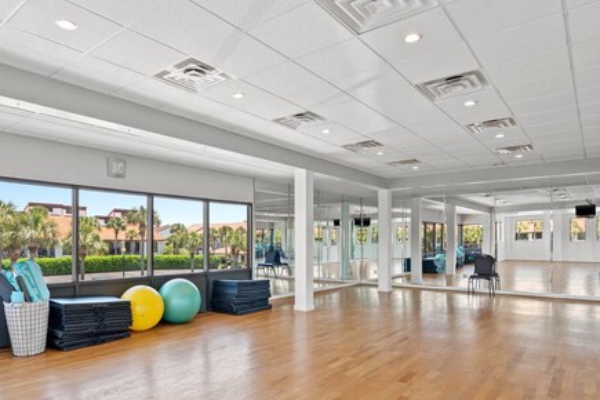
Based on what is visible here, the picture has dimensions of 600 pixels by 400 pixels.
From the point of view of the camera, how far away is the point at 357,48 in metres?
3.86

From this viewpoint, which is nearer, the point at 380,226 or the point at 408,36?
the point at 408,36

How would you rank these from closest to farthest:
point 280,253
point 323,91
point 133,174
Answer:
point 323,91 → point 133,174 → point 280,253

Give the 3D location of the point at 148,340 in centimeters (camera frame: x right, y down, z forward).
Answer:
(-218, 201, 548)

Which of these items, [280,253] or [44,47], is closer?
[44,47]

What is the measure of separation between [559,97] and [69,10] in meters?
5.34

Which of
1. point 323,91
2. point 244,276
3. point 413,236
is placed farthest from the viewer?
point 413,236

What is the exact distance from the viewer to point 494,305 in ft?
29.6

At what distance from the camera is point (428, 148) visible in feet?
26.2

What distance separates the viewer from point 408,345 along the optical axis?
5489 mm

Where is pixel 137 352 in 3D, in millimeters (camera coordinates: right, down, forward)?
(-2070, 1935, 4817)

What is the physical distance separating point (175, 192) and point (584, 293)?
9773 millimetres

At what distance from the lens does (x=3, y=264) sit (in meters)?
5.31

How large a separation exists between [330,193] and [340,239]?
1.69 metres

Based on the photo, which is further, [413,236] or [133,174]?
[413,236]

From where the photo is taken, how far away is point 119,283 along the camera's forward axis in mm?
6412

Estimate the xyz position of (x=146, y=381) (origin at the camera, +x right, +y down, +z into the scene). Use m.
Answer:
(-1.53, 1.81, 3.77)

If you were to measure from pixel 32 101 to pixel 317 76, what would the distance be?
290cm

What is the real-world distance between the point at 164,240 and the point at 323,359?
13.2ft

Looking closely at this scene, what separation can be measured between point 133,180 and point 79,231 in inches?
50.4

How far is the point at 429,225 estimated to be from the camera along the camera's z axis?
642 inches

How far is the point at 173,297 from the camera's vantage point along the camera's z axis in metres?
6.52

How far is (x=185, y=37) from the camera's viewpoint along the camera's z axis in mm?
3470
